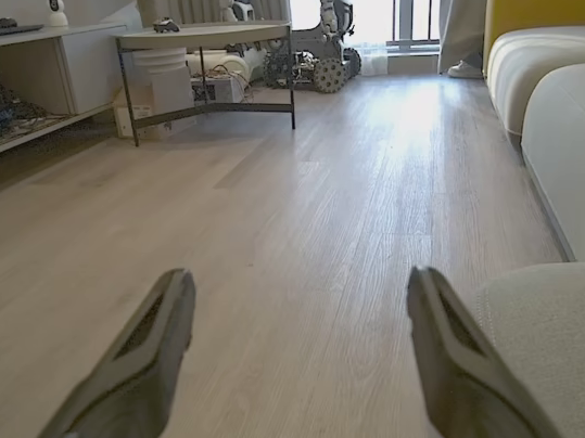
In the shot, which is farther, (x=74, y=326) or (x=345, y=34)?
(x=345, y=34)

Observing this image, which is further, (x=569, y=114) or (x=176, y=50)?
(x=176, y=50)

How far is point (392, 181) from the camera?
5.693 feet

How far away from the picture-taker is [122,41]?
7.269 feet

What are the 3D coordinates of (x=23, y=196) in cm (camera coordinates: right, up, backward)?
(-93.0, 7.6, -187.2)

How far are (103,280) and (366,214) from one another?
2.320 ft

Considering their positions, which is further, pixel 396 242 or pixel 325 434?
pixel 396 242

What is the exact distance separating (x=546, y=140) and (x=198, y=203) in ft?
3.261

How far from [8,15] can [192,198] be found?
136.6cm

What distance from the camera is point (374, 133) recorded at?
2.272 metres

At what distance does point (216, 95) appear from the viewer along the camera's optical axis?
2.942m

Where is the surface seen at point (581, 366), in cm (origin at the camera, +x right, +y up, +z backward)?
(19.4, -10.0, -36.6)

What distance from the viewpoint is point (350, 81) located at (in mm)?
3550

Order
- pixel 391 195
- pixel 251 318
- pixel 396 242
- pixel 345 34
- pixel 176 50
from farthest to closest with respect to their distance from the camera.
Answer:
pixel 345 34 → pixel 176 50 → pixel 391 195 → pixel 396 242 → pixel 251 318

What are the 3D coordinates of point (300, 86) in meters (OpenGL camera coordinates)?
(0.050, 0.849, -3.435)

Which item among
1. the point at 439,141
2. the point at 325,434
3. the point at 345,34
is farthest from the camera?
the point at 345,34

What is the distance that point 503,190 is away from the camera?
158.9cm

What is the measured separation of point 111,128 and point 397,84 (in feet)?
5.653

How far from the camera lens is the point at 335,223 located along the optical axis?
4.774 feet

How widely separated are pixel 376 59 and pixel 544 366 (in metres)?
3.581

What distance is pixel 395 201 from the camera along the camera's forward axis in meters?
1.572

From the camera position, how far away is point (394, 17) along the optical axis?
3820mm

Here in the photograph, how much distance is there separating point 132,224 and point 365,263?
709mm
